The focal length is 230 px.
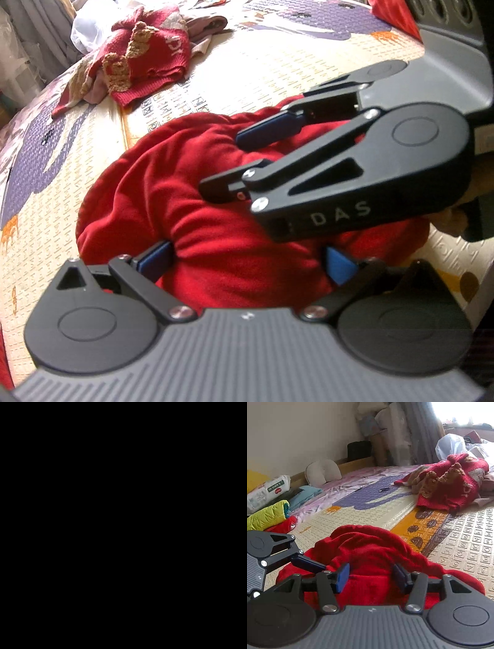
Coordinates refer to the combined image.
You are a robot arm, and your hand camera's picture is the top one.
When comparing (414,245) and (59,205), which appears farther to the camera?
(59,205)

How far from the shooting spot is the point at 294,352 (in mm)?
46

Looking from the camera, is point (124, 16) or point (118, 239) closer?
point (118, 239)

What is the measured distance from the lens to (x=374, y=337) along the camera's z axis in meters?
0.04

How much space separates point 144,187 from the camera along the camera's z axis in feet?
0.51

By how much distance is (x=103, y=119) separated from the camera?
1.147ft

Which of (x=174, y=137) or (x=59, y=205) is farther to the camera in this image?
(x=59, y=205)

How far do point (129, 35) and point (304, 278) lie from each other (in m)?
0.57

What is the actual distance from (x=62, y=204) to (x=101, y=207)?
17.0 centimetres

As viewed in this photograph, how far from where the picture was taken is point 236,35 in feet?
1.40

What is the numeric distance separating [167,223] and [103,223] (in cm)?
5.9

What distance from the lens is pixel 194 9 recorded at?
2.614 feet

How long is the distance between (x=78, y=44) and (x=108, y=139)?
3.711ft

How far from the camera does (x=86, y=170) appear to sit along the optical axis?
28.1 centimetres

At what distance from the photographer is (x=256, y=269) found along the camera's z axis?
0.423ft

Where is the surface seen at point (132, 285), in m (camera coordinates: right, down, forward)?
(-0.044, 0.036, 0.075)

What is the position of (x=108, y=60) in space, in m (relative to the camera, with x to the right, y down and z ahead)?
(-0.291, -0.274, 0.355)
